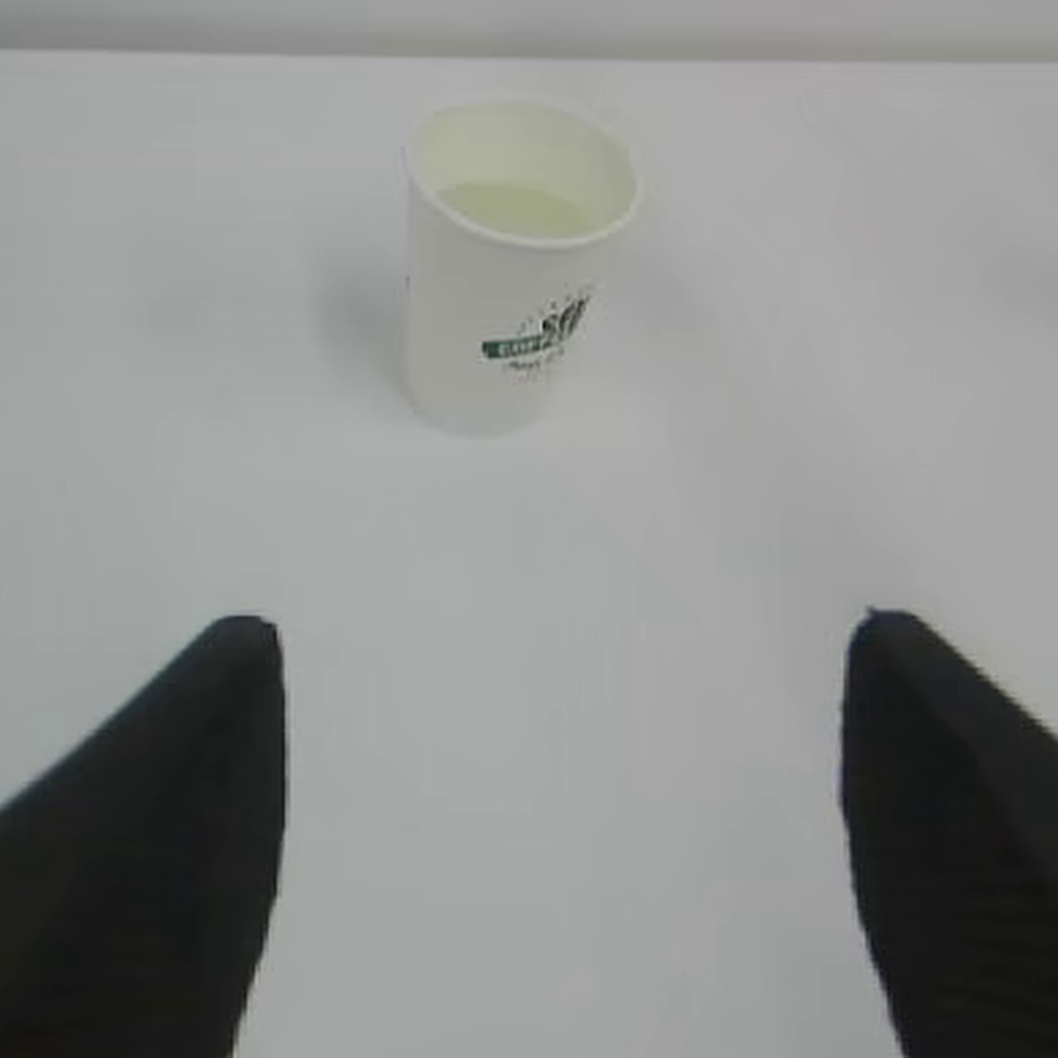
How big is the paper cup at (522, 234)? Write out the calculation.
Actual size ≈ 12.4 cm
Opposite edges: (522, 101), (522, 424)
Size in pixels = 424 - 101 = 323 px
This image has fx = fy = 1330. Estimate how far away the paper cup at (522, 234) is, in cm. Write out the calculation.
Depth = focal length * actual size / size in pixels = 1330 * 12.4 / 323 = 51.1 cm
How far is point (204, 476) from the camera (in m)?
0.487
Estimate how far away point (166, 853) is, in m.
0.089
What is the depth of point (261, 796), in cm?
10.9
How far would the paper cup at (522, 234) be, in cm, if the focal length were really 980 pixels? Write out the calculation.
Depth = focal length * actual size / size in pixels = 980 * 12.4 / 323 = 37.6 cm
